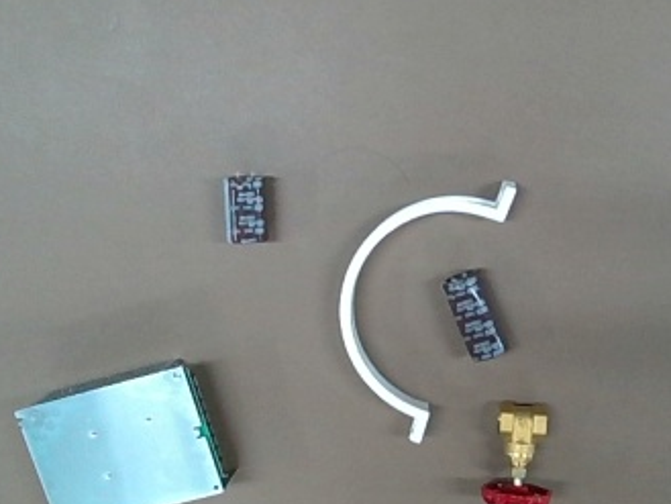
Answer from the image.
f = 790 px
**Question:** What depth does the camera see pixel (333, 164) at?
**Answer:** 57 cm.

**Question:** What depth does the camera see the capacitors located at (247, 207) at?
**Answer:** 56 cm.

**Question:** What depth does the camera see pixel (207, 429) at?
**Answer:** 58 cm.

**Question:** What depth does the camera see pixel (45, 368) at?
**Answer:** 62 cm.

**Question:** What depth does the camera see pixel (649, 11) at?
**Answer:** 53 cm.

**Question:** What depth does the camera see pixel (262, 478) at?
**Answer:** 61 cm.

